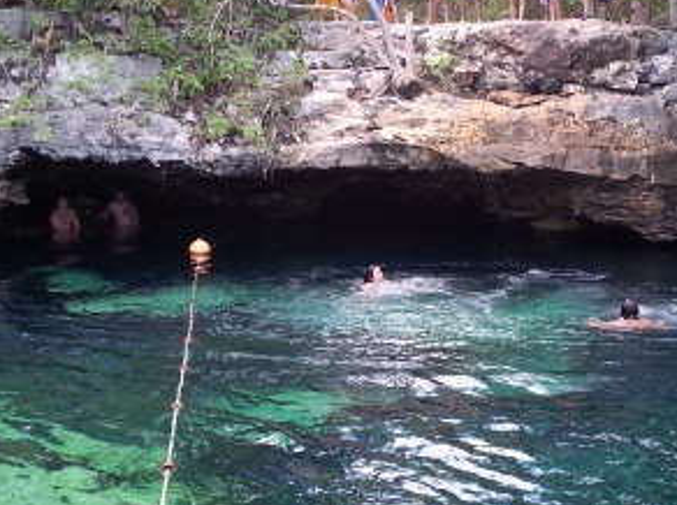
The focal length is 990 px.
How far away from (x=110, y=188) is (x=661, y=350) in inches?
540

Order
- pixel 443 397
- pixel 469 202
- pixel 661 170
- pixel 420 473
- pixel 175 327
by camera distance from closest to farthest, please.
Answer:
pixel 420 473 → pixel 443 397 → pixel 175 327 → pixel 661 170 → pixel 469 202

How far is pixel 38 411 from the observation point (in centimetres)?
988

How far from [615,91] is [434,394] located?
346 inches

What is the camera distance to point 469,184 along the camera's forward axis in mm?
20295

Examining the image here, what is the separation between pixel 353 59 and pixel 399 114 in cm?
174

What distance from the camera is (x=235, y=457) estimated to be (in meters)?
8.53

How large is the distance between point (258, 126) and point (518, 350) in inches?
285

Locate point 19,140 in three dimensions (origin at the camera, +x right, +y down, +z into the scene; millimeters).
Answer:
(-5427, -1931, 17572)

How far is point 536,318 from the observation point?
1306 centimetres

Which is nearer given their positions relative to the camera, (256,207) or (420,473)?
(420,473)

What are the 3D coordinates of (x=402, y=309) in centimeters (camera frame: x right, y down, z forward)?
(90, 79, 1377)

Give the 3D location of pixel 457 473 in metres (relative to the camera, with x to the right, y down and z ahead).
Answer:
(0.97, 1.79, 8.00)

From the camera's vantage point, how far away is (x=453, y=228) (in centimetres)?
2176

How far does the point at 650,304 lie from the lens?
45.1ft

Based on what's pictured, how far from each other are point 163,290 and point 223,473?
7.57m

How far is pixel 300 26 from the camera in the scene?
18.5 metres

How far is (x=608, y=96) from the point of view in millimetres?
16640

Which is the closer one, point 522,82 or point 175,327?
point 175,327

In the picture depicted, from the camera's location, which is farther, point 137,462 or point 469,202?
point 469,202

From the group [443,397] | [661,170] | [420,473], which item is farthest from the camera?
[661,170]

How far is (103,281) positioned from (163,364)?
17.4 feet

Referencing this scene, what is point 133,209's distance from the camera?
21590 millimetres
